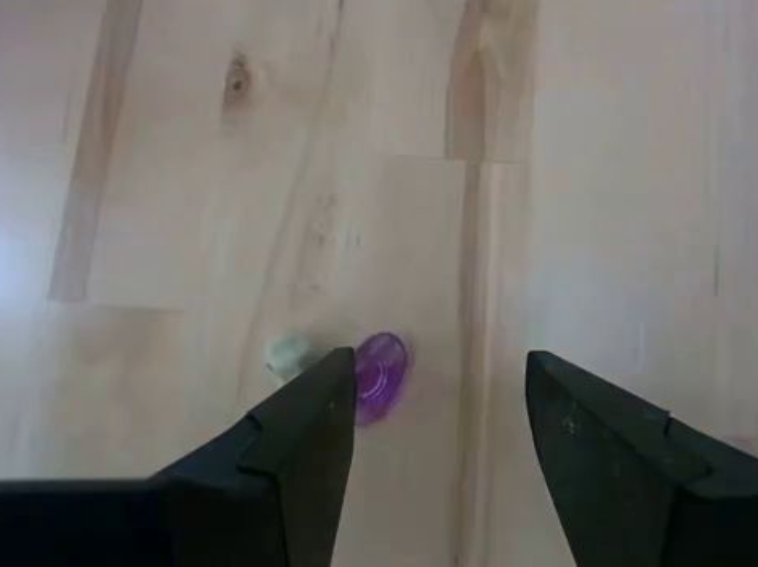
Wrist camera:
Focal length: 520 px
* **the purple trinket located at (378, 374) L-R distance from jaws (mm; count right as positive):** -14
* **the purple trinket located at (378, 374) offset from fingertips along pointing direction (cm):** 1.9
